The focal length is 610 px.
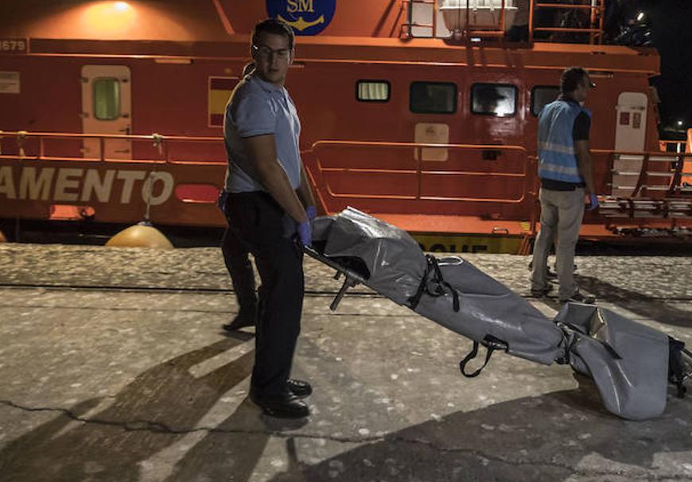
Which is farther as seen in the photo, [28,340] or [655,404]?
[28,340]

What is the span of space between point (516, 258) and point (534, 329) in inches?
120

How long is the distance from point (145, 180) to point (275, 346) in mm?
4462

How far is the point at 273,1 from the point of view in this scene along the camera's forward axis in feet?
24.9

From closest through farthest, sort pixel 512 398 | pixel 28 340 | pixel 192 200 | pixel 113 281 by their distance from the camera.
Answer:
pixel 512 398
pixel 28 340
pixel 113 281
pixel 192 200

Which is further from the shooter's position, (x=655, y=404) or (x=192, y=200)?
(x=192, y=200)

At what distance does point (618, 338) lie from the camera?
2764 mm

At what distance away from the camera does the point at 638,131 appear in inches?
283

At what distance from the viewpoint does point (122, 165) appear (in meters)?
6.47

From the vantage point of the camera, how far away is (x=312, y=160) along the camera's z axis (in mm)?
7090

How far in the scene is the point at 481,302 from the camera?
2.66 m

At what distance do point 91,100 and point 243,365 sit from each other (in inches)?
207

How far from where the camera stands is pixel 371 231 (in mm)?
2540

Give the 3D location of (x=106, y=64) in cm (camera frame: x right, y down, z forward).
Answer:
(-288, -212, 707)

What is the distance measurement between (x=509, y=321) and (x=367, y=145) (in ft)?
13.1

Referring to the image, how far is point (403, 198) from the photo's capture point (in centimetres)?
643

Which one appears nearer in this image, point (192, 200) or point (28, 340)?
point (28, 340)

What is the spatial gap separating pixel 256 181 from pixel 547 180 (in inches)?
103

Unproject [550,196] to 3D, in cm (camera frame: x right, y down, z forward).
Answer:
(149, -33, 441)

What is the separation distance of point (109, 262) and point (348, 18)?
444 centimetres

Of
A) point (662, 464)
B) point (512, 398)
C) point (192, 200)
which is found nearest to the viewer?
point (662, 464)

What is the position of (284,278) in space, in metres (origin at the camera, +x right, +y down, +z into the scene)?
(-0.26, 0.15, 2.54)

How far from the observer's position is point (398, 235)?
8.43 feet
